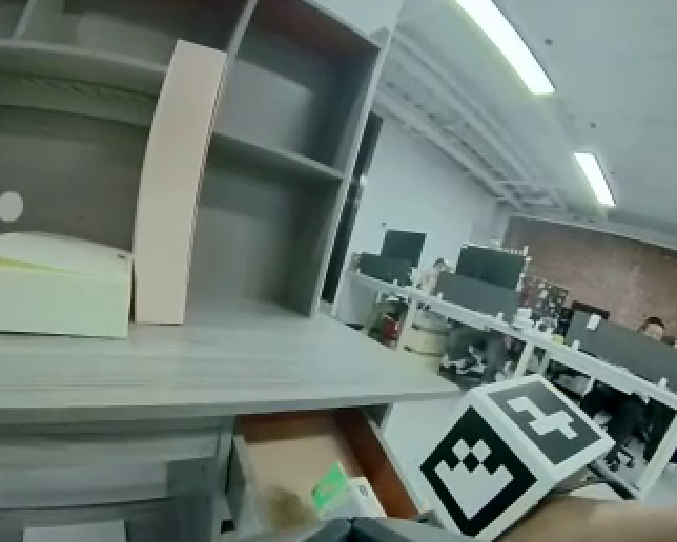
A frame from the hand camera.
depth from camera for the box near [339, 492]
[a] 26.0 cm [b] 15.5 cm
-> [a] 26.0 cm
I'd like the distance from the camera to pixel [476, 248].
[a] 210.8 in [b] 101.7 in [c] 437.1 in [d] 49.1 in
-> [b] 101.7 in
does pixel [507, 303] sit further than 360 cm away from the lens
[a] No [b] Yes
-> [a] No
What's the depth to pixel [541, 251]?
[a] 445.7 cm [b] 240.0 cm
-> [a] 445.7 cm
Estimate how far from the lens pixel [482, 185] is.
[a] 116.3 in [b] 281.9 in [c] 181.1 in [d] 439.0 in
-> [c] 181.1 in
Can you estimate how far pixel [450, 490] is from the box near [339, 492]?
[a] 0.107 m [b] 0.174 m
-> [b] 0.174 m
